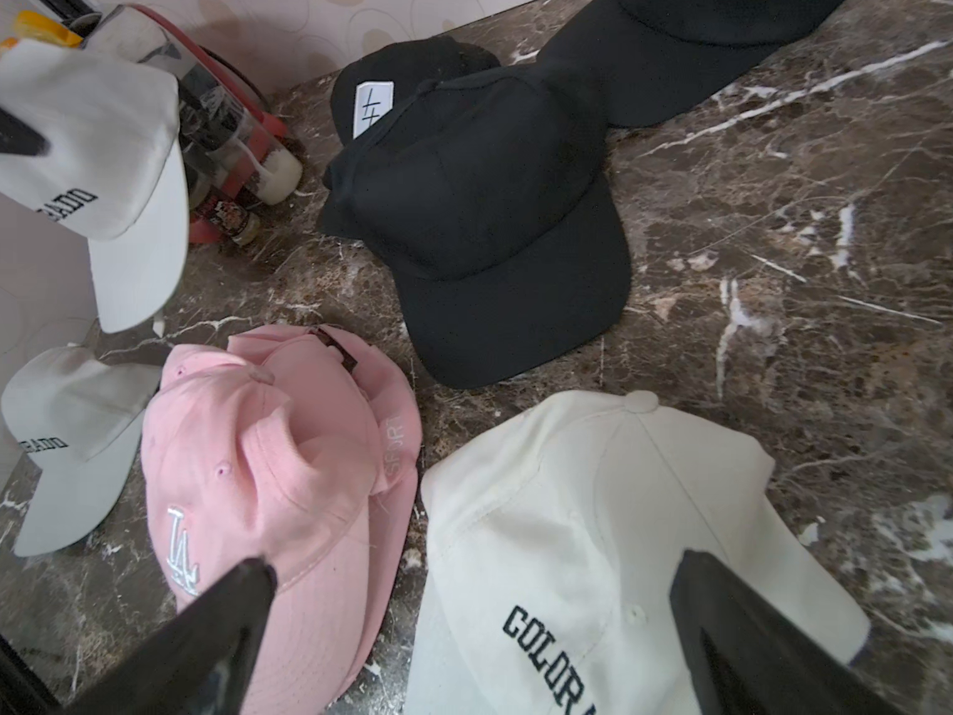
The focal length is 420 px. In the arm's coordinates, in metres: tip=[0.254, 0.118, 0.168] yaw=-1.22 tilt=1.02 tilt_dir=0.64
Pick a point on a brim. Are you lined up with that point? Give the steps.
Brim: pixel (492, 324)
Spot straight below the gripper: (593, 579)
Gap right in the picture ≈ -0.051 m
Gap up in the picture ≈ 0.142 m
Picture right, in the arm's axes = (cos(yaw), sin(yaw)) = (cos(-1.22), sin(-1.22)) = (0.344, -0.939)
Picture up, in the arm's axes = (-sin(yaw), cos(yaw)) = (0.939, 0.344)
Move = gap right * picture right + gap up * picture up = -0.051 * (0.344, -0.939) + 0.142 * (0.939, 0.344) = (0.116, 0.097) m
Target = tip + move = (0.254, 0.118) + (0.116, 0.097) = (0.370, 0.215) m
Distance to move = sqrt(0.116^2 + 0.097^2) = 0.151 m
Lined up (within 0.02 m)? 0.151 >= 0.02, so no
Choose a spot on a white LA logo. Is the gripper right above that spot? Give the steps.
White LA logo: pixel (179, 540)
Spot straight below the gripper: (593, 579)
Gap right in the picture ≈ -0.190 m
Gap up in the picture ≈ 0.013 m
Picture right, in the arm's axes = (cos(yaw), sin(yaw)) = (cos(-1.22), sin(-1.22)) = (0.344, -0.939)
Picture up, in the arm's axes = (-sin(yaw), cos(yaw)) = (0.939, 0.344)
Move = gap right * picture right + gap up * picture up = -0.190 * (0.344, -0.939) + 0.013 * (0.939, 0.344) = (-0.053, 0.183) m
Target = tip + move = (0.254, 0.118) + (-0.053, 0.183) = (0.201, 0.301) m
Distance to move = sqrt((-0.053)^2 + 0.183^2) = 0.191 m
Lined up (within 0.02 m)? 0.191 >= 0.02, so no
